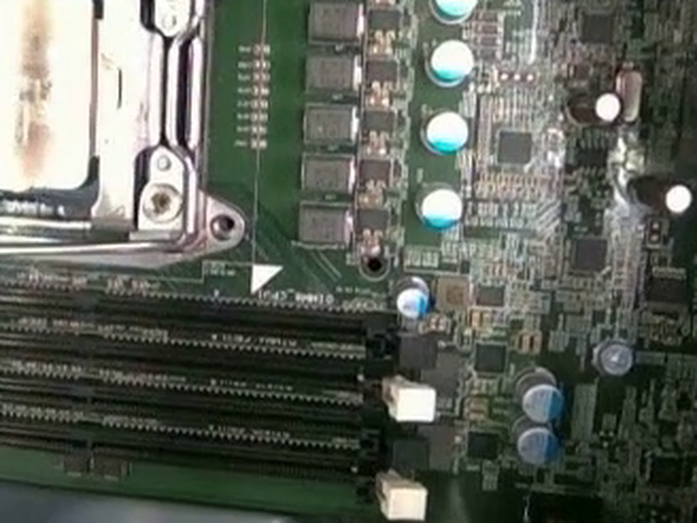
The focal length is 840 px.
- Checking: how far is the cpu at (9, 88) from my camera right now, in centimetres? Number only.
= 17
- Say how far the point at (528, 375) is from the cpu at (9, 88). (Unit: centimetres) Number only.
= 12
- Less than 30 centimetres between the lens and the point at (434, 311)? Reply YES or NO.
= YES.
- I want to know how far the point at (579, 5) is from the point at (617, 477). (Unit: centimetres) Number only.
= 10
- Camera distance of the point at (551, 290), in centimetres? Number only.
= 18
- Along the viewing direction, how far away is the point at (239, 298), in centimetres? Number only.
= 18
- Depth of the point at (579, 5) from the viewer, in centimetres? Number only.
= 17
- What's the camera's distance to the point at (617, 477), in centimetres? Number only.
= 19
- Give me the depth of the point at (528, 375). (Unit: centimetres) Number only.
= 18
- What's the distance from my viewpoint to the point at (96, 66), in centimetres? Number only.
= 17
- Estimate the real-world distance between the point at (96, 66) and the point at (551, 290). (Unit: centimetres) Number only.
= 11
